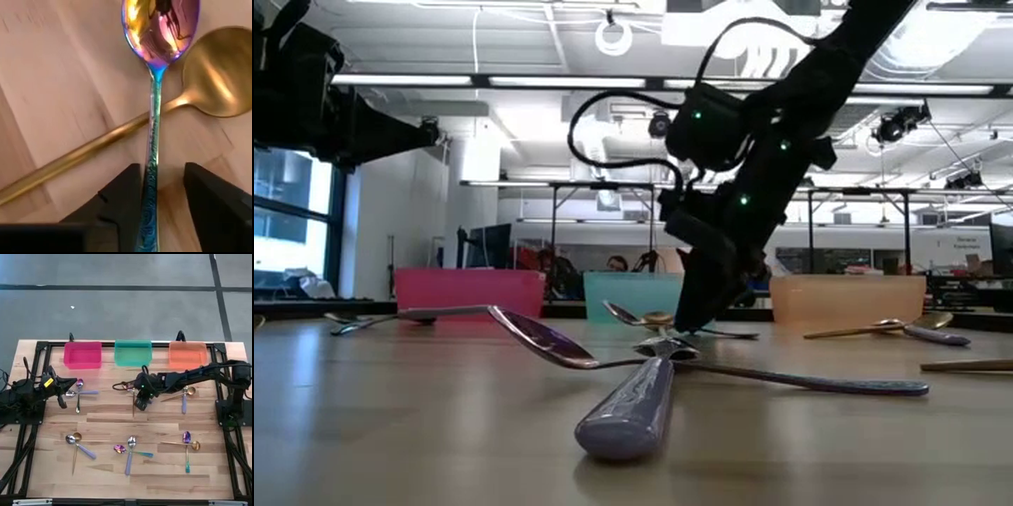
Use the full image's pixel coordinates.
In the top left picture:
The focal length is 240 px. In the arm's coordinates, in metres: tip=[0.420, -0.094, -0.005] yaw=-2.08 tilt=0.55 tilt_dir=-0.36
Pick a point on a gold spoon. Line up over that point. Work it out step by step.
Gold spoon: pixel (220, 73)
Where the gripper would land: (167, 173)
Gap right in the picture ≈ 0.023 m
Gap up in the picture ≈ 0.041 m
Picture right, in the arm's axes = (cos(yaw), sin(yaw)) = (cos(-2.08), sin(-2.08)) = (-0.487, -0.873)
Picture up, in the arm's axes = (-sin(yaw), cos(yaw)) = (0.873, -0.487)
Move = gap right · picture right + gap up · picture up = 0.023 · (-0.487, -0.873) + 0.041 · (0.873, -0.487) = (0.025, -0.040) m
Target = tip + move = (0.420, -0.094) + (0.025, -0.040) = (0.445, -0.134) m
Length of the move = √(0.025² + (-0.040)²) = 0.047 m
Lined up to begin with (within 0.02 m)? 0.047 ≥ 0.02, so no
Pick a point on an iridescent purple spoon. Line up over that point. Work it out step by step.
Iridescent purple spoon: pixel (156, 88)
Where the gripper would land: (167, 173)
Gap right in the picture ≈ -0.005 m
Gap up in the picture ≈ 0.037 m
Picture right, in the arm's axes = (cos(yaw), sin(yaw)) = (cos(-2.08), sin(-2.08)) = (-0.487, -0.873)
Picture up, in the arm's axes = (-sin(yaw), cos(yaw)) = (0.873, -0.487)
Move = gap right · picture right + gap up · picture up = -0.005 · (-0.487, -0.873) + 0.037 · (0.873, -0.487) = (0.035, -0.014) m
Target = tip + move = (0.420, -0.094) + (0.035, -0.014) = (0.455, -0.108) m
Length of the move = √(0.035² + (-0.014)²) = 0.038 m
Lined up to begin with (within 0.02 m)? 0.038 ≥ 0.02, so no
